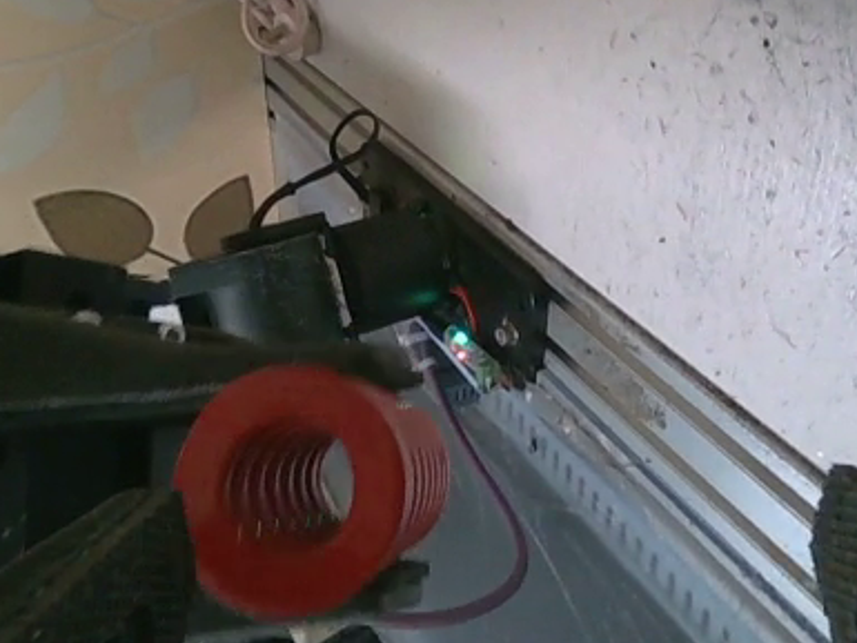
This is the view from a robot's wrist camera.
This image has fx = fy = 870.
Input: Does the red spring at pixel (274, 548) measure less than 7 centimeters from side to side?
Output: Yep
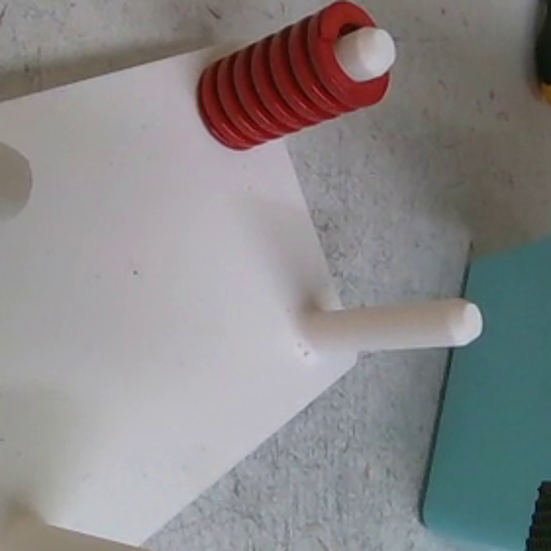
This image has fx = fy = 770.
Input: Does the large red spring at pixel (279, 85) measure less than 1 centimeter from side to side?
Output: Nope
